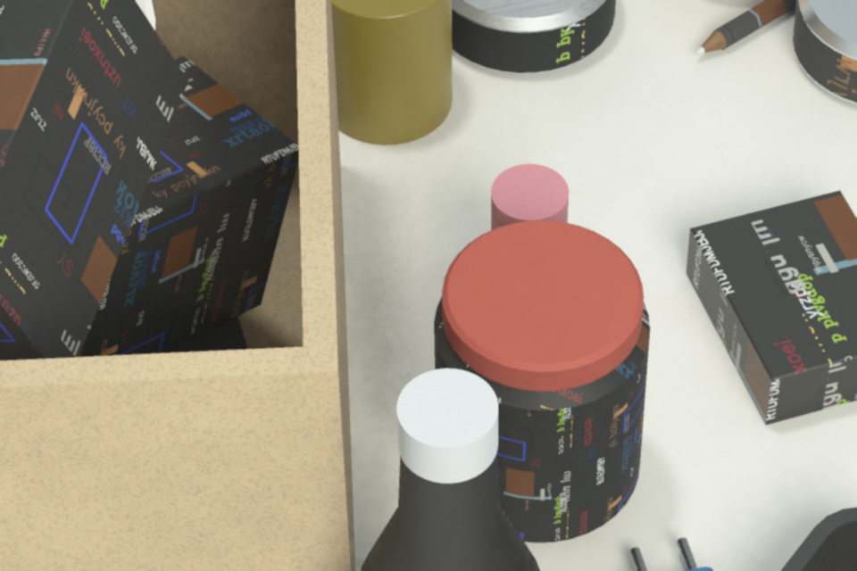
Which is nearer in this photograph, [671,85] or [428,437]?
[428,437]

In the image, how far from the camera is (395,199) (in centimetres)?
114.7

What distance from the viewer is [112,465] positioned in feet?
2.713

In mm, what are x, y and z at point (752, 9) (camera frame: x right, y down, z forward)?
(149, -127, 1209)

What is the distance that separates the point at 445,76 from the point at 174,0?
145 mm

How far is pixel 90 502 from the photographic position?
841mm

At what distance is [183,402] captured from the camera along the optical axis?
805 mm

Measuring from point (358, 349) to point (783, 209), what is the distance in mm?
187

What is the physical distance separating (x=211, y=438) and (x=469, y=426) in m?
0.095

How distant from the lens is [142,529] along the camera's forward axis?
2.799 ft

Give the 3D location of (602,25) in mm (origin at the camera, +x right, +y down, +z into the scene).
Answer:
(79, -118, 1193)

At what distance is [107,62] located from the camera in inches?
34.83

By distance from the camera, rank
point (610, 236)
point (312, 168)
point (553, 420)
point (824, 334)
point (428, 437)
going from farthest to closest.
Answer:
point (610, 236) → point (824, 334) → point (553, 420) → point (312, 168) → point (428, 437)

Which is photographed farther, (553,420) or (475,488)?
(553,420)

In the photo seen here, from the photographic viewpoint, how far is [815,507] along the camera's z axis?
1.033 m

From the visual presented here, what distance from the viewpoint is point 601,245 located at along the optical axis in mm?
981

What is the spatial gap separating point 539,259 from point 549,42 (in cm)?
22.5

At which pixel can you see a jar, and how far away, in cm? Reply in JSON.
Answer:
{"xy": [553, 368], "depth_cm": 94.3}
